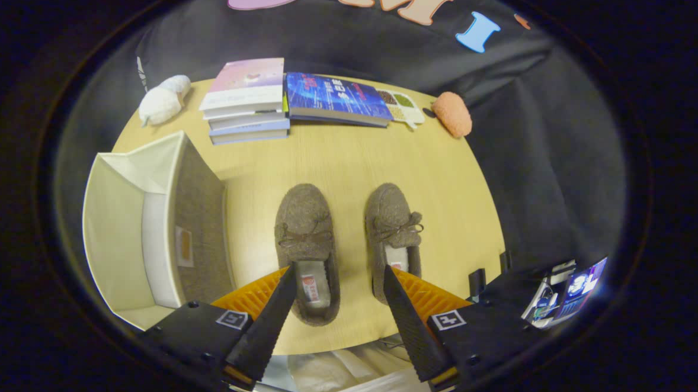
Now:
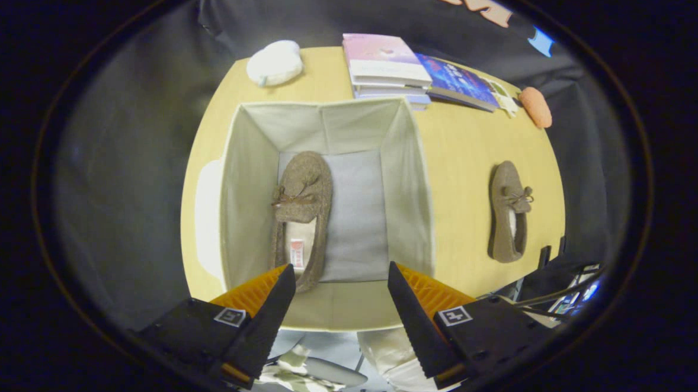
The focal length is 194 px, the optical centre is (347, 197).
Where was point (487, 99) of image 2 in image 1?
[373, 112]
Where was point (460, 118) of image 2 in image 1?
[334, 139]
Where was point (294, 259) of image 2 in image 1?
[156, 294]
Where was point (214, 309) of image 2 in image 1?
on the gripper
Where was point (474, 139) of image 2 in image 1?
[348, 162]
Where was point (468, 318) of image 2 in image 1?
on the gripper
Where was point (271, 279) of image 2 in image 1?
on the gripper
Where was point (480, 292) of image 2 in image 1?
[374, 339]
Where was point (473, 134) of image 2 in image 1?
[347, 156]
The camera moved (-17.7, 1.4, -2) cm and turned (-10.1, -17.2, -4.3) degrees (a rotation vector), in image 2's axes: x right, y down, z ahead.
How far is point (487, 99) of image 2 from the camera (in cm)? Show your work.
In image 1: (373, 112)
Lens distortion: too large to triangulate
Estimated depth ≈ 35.4 cm
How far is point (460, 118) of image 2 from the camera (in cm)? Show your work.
In image 1: (334, 139)
Lens distortion: too large to triangulate
Estimated depth ≈ 38.1 cm
